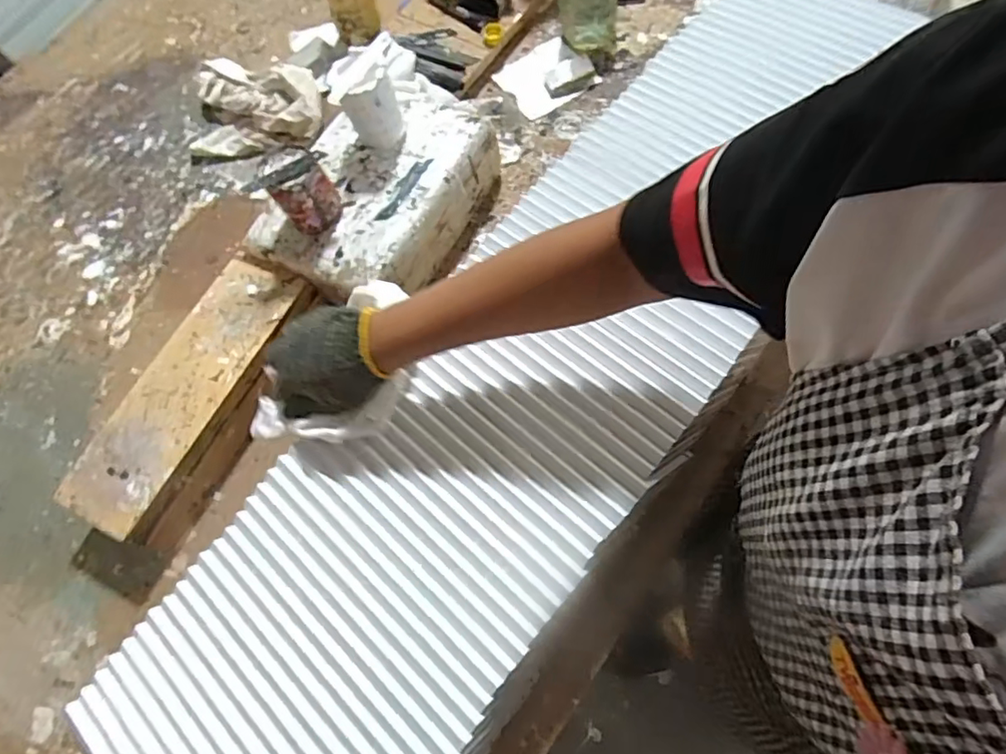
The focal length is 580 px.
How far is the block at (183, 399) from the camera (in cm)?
66.8
